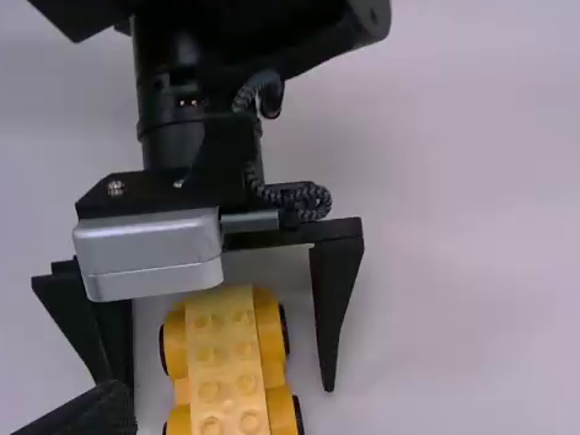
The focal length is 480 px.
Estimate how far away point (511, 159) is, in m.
0.349
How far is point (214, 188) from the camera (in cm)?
17.1
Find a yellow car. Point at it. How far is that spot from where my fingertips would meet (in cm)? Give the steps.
Where the fingertips would meet: at (363, 406), depth ≈ 9.5 cm
Yellow car: at (225, 388), depth ≈ 20.6 cm
Forward = object depth − fingertip depth = 20.6 − 9.5 = 11.1 cm
Right of the fingertips ≈ -5.9 cm
Down from the fingertips ≈ 3.4 cm
Total distance = √(forward² + right² + down²) = √(11.1² + (-5.9)² + 3.4²) = 13.0 cm
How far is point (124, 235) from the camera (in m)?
0.152
